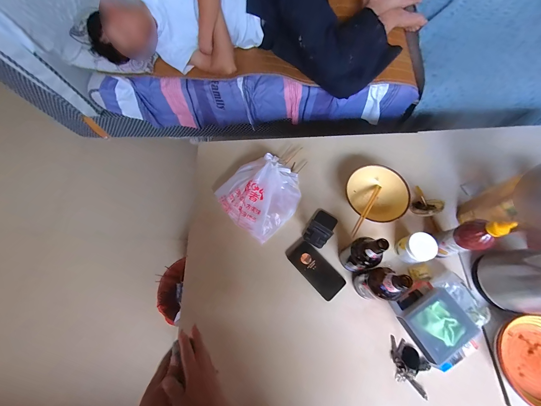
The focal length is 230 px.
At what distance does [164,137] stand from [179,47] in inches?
19.89

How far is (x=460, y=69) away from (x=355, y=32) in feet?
1.754

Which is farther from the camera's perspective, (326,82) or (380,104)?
(380,104)

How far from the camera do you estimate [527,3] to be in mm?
1139

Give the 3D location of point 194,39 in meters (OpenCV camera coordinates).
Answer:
(-0.354, -0.762, 1.071)

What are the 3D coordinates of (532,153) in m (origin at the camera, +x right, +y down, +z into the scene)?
(0.875, -0.165, 0.766)

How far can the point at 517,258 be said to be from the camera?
0.567 meters

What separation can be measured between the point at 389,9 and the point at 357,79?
0.399m

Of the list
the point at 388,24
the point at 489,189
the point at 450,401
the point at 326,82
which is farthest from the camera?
the point at 388,24

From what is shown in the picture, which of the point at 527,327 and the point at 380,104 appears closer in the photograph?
the point at 527,327

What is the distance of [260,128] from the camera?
1.270m

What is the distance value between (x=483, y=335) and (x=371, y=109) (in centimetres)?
96.7

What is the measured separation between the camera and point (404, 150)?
32.90 inches

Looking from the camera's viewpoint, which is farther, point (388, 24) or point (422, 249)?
point (388, 24)

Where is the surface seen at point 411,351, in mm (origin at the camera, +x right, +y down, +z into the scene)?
(353, 373, 575)

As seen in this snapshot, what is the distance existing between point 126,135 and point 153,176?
1.013 feet

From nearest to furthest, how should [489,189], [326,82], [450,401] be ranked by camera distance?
1. [450,401]
2. [489,189]
3. [326,82]

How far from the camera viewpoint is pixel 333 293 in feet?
2.127

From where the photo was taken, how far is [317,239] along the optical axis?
0.626 m

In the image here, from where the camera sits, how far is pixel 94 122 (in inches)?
52.81

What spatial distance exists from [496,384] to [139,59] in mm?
1733

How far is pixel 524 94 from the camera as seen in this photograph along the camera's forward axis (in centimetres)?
109.4

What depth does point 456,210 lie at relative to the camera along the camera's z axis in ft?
2.324
